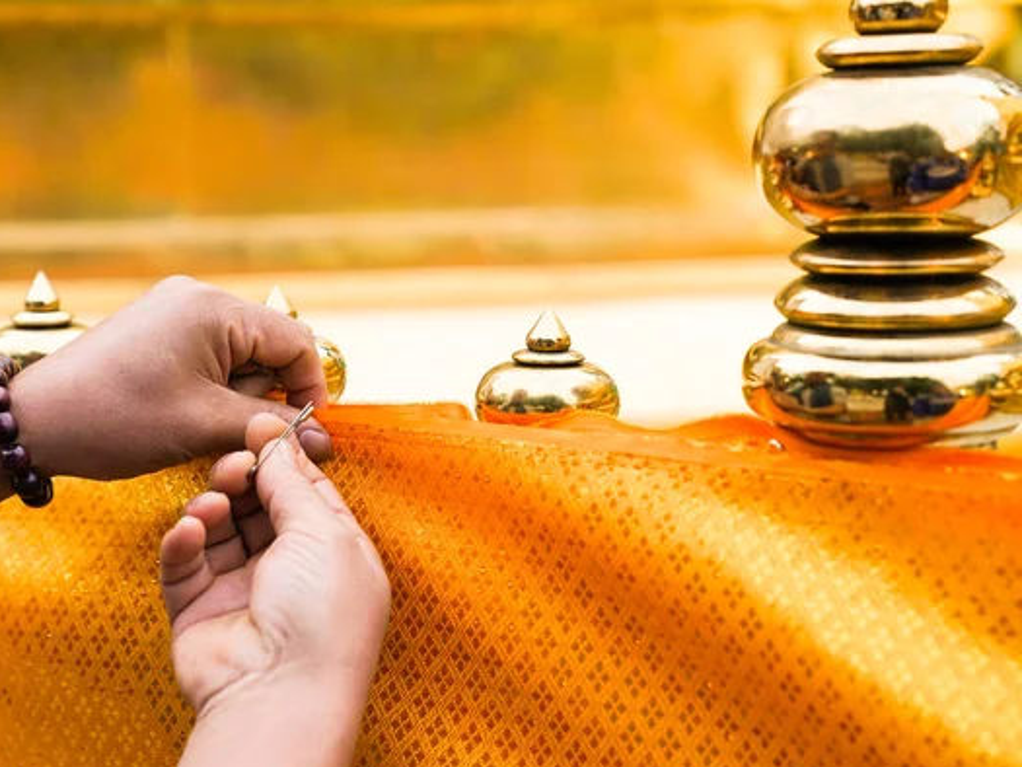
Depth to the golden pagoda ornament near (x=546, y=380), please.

I'd say 112.2 centimeters.

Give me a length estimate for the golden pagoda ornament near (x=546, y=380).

6.1 centimeters, roughly.

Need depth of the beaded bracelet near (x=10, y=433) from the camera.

Roughly 111.1 centimeters.

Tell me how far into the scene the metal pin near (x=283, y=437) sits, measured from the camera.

Roughly 108.9 centimeters.

